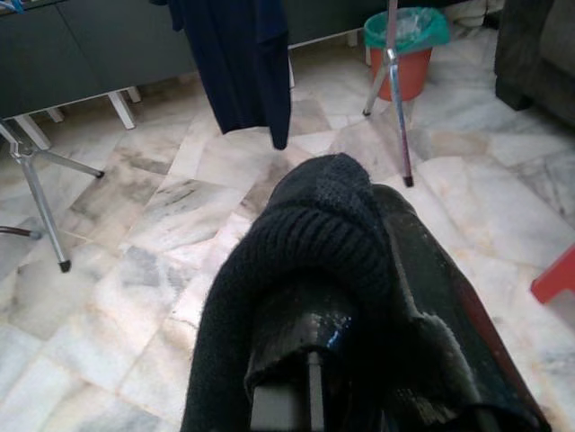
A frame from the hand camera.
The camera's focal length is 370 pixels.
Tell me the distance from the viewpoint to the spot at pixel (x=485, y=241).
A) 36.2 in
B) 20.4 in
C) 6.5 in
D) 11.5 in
A)
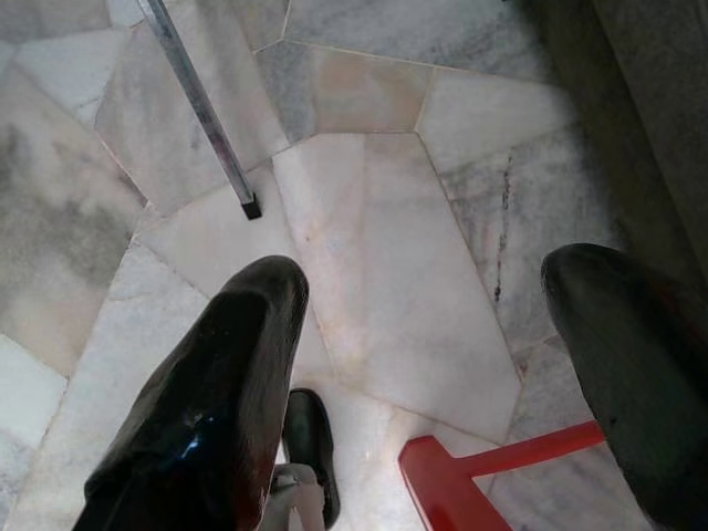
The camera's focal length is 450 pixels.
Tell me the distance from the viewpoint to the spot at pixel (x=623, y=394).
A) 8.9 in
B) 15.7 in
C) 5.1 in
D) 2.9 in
D)
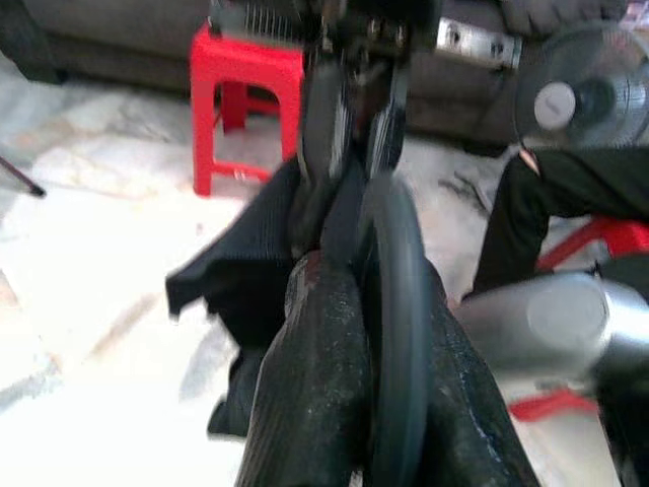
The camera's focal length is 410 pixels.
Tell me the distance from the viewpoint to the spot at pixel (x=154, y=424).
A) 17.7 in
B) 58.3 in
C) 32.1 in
C)
